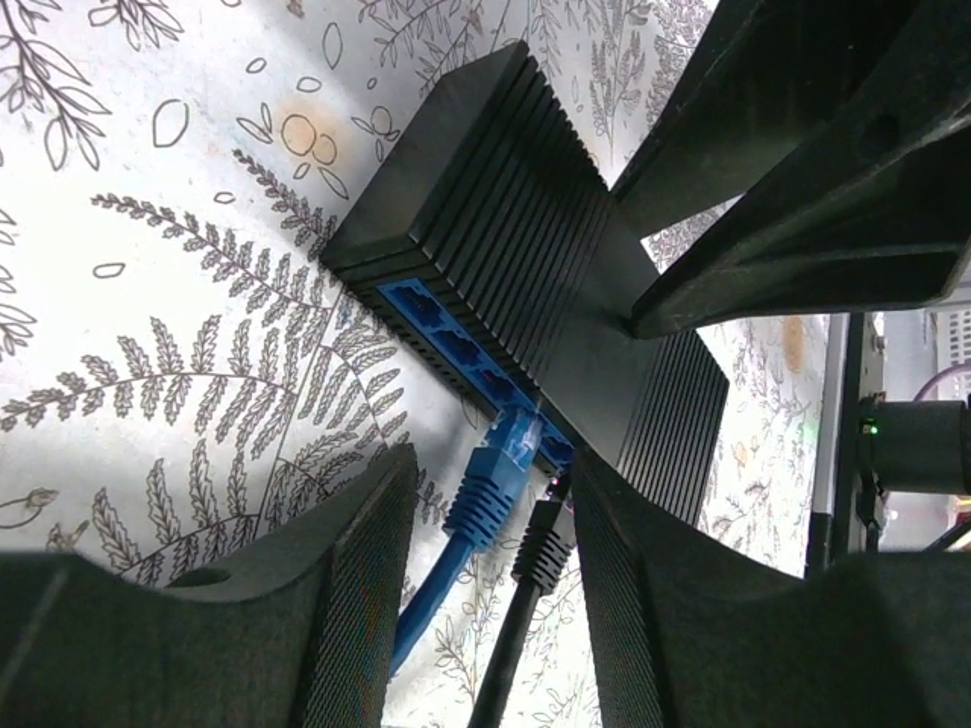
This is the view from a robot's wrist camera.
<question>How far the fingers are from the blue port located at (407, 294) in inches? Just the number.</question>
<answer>1.6</answer>
